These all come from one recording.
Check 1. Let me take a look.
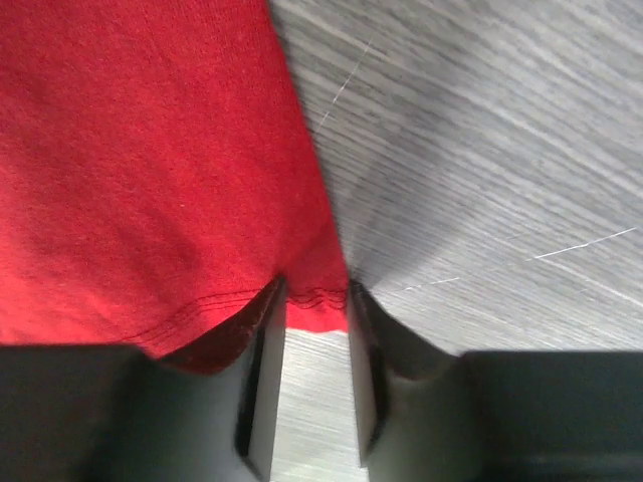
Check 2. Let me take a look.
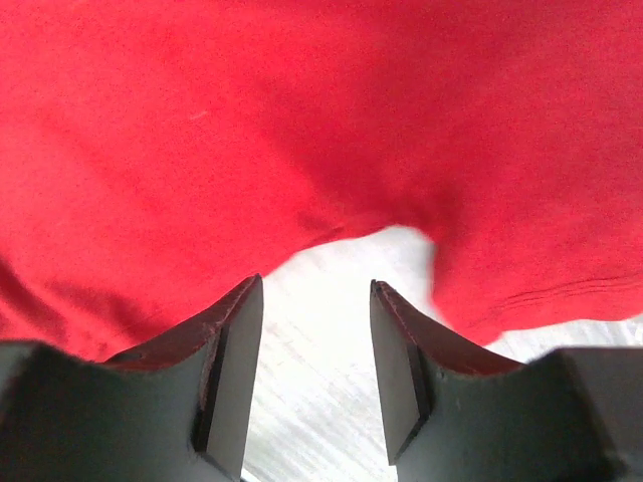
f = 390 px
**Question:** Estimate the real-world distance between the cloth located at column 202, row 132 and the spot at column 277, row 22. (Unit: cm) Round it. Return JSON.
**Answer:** {"value_cm": 5}

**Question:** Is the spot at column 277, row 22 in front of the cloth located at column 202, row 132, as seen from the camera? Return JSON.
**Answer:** {"value": true}

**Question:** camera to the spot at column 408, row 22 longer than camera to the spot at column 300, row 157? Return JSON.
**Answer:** {"value": false}

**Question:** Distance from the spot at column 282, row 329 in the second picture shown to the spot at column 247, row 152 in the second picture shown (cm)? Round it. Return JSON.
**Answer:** {"value_cm": 11}

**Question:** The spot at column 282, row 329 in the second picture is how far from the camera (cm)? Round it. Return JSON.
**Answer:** {"value_cm": 22}

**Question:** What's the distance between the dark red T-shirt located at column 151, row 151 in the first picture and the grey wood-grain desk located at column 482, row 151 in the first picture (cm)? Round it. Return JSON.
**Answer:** {"value_cm": 9}

